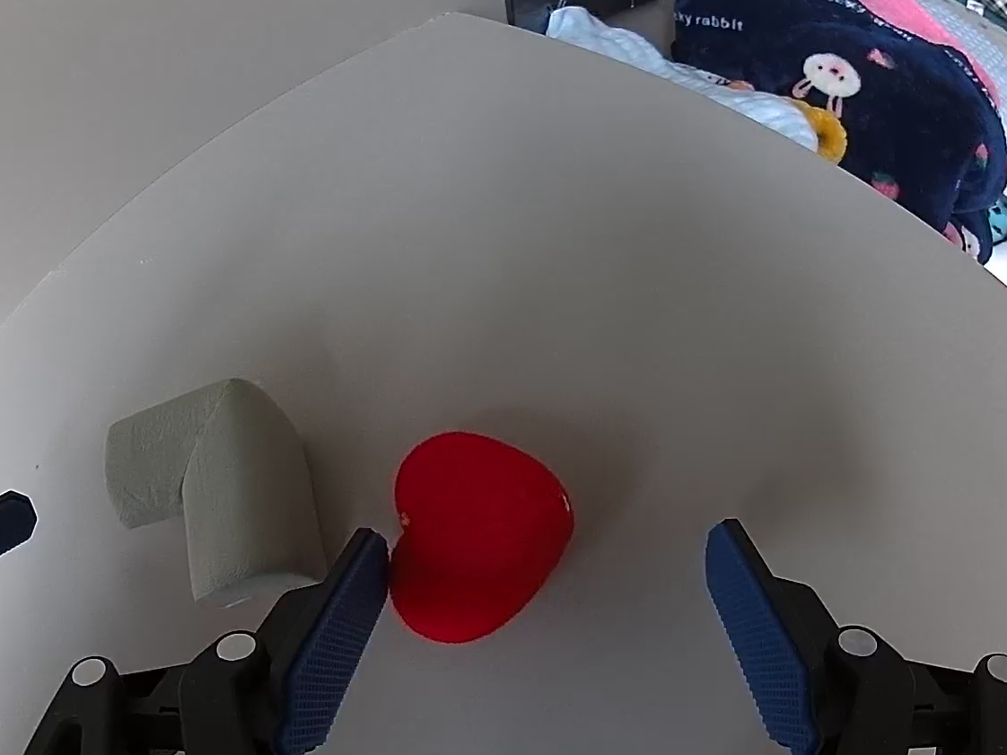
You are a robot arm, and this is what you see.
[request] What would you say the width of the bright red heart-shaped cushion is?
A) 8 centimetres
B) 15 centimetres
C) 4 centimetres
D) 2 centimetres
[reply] C) 4 centimetres
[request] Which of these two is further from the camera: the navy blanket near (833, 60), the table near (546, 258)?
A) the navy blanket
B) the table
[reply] A) the navy blanket
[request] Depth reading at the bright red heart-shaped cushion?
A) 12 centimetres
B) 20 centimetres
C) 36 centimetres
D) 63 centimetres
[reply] A) 12 centimetres
